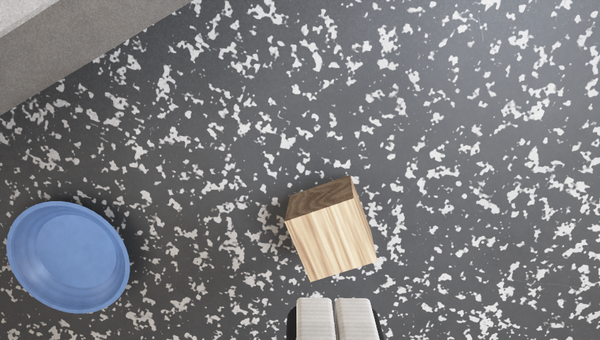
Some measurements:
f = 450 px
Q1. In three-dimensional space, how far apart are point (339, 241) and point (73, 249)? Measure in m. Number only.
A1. 0.123

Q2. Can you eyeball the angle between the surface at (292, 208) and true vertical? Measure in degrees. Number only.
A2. 0

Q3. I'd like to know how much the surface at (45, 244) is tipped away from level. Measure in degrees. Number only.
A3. 0

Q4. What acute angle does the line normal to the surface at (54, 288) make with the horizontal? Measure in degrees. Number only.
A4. 50

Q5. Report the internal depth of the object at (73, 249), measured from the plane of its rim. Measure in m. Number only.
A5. 0.007

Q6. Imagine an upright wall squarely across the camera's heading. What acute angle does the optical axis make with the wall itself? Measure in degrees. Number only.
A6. 18

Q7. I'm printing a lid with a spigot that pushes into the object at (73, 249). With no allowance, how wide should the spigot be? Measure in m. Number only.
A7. 0.051

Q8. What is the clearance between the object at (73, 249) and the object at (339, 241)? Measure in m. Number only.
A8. 0.074

